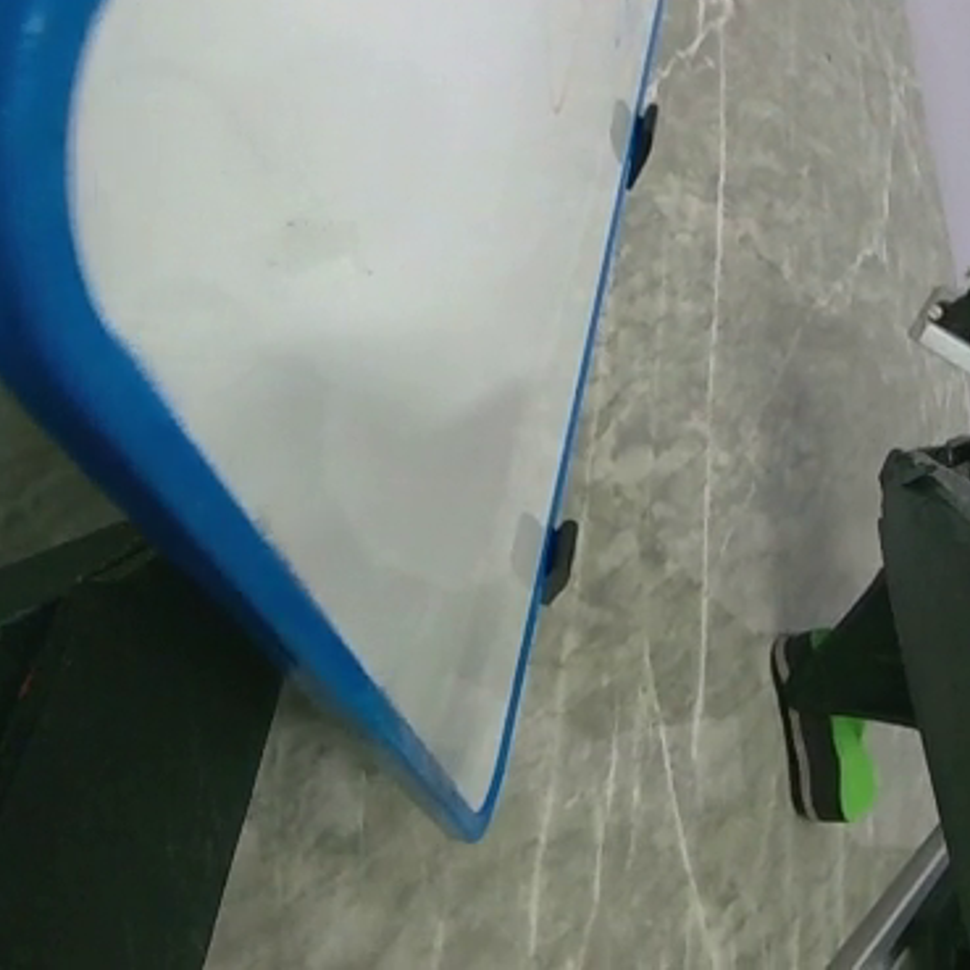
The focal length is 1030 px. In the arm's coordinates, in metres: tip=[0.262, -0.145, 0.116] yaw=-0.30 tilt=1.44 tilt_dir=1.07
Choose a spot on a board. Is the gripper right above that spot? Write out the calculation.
Board: at (300, 38)
Spot straight below the gripper: (460, 495)
Offset right in the image ≈ -0.075 m
Offset up in the image ≈ 0.012 m
Image right, in the arm's axes = (cos(yaw), sin(yaw)) = (cos(-0.30), sin(-0.30)) = (0.955, -0.296)
Image up, in the arm's axes = (-sin(yaw), cos(yaw)) = (0.296, 0.955)
Move = offset right × image right + offset up × image up = -0.075 × (0.955, -0.296) + 0.012 × (0.296, 0.955) = (-0.068, 0.034) m
New position = tip + move = (0.262, -0.145) + (-0.068, 0.034) = (0.194, -0.111) m
Distance to move = √((-0.068)² + 0.034²) = 0.076 m
Lined up (within 0.02 m)? 0.076 ≥ 0.02, so no
